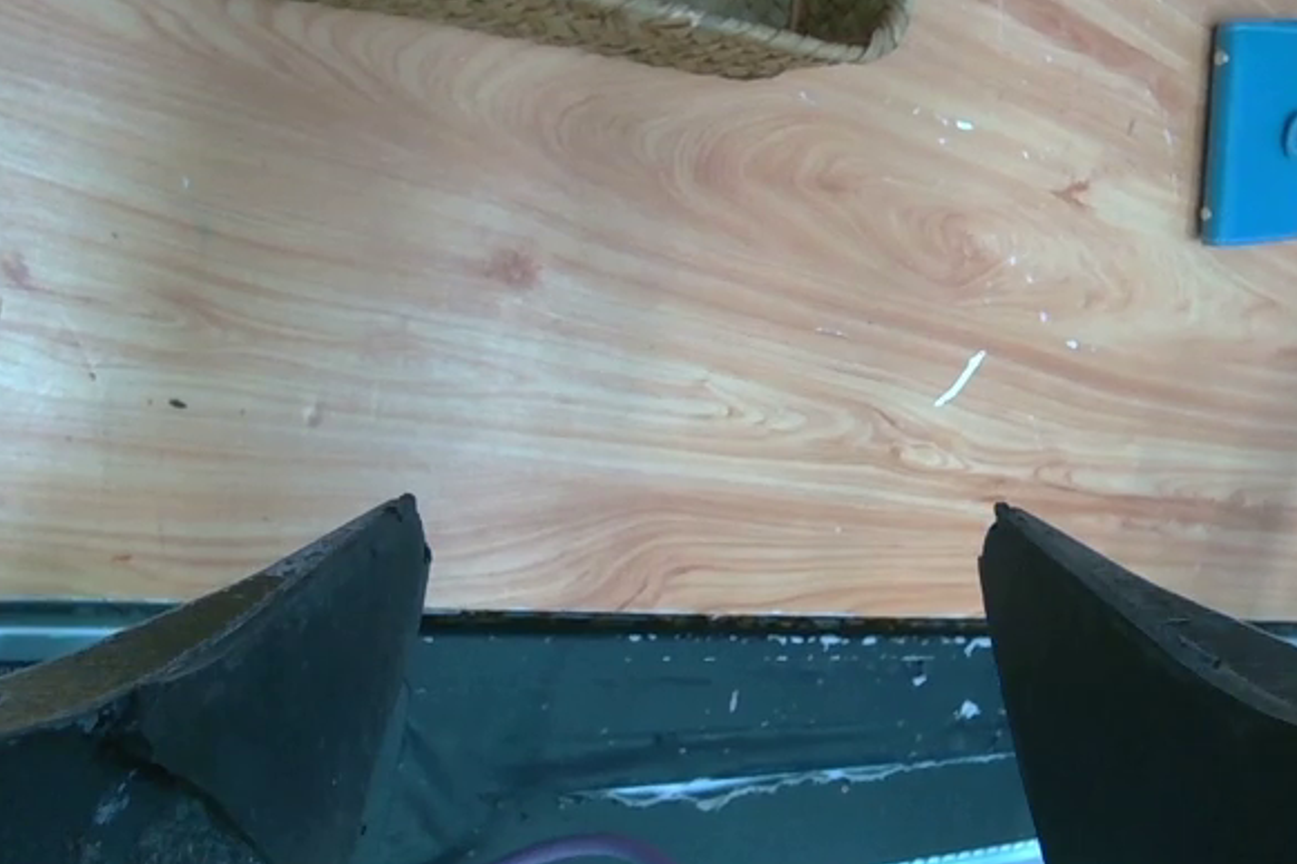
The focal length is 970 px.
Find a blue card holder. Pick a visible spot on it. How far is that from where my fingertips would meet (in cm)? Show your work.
Where the fingertips would meet: pixel (702, 520), depth ≈ 14.9 cm
Blue card holder: pixel (1269, 52), depth ≈ 45.5 cm
Ahead = object depth − fingertip depth = 45.5 − 14.9 = 30.6 cm
Right of the fingertips ≈ 26.7 cm
Down from the fingertips ≈ -18.6 cm
Distance = √(ahead² + right² + down²) = √(30.6² + 26.7² + (-18.6)²) = 44.7 cm
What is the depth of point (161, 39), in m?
0.246
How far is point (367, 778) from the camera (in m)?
0.124
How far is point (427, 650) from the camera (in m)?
0.321
